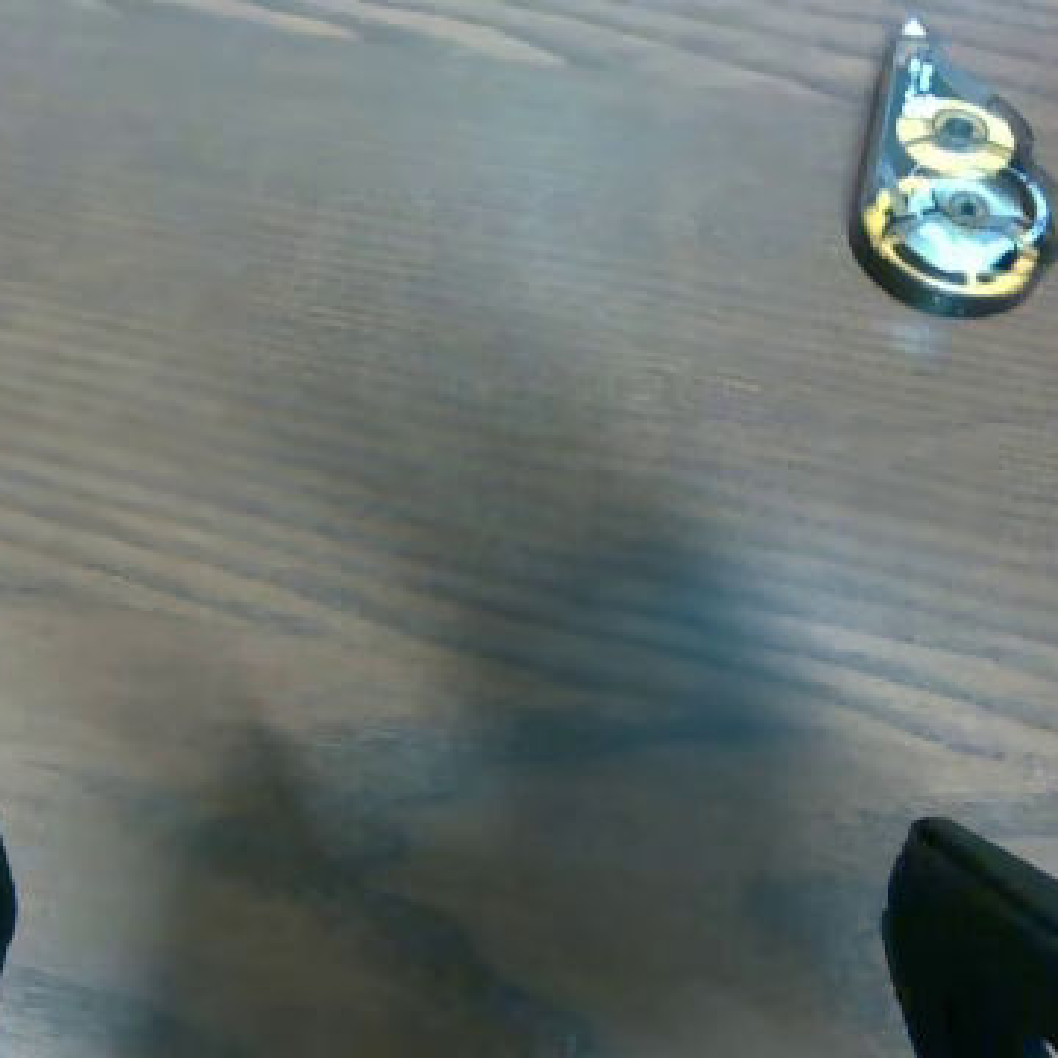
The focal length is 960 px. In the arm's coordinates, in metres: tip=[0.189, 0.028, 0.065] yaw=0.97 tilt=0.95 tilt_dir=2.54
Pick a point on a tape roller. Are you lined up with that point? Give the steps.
Tape roller: pixel (959, 216)
Going straight down, the gripper lands at: (433, 941)
Error right in the image ≈ 0.124 m
Error up in the image ≈ 0.157 m
Image right, in the arm's axes = (cos(yaw), sin(yaw)) = (cos(0.97), sin(0.97)) = (0.565, 0.825)
Image up, in the arm's axes = (-sin(yaw), cos(yaw)) = (-0.825, 0.565)
Move = error right × image right + error up × image up = 0.124 × (0.565, 0.825) + 0.157 × (-0.825, 0.565) = (-0.059, 0.191) m
New position = tip + move = (0.189, 0.028) + (-0.059, 0.191) = (0.130, 0.219) m
Distance to move = √((-0.059)² + 0.191²) = 0.200 m
Lined up (within 0.02 m)? 0.200 ≥ 0.02, so no
